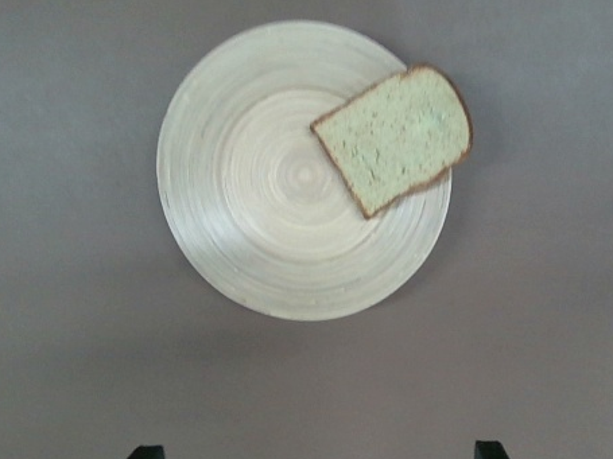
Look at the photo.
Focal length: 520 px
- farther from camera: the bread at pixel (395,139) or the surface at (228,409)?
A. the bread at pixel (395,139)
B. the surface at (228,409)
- B
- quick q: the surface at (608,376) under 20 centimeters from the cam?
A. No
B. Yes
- A
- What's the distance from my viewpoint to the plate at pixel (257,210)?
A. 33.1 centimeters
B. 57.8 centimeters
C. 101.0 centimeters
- B
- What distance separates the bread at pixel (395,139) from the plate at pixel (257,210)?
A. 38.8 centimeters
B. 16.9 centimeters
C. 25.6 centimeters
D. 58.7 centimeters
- B
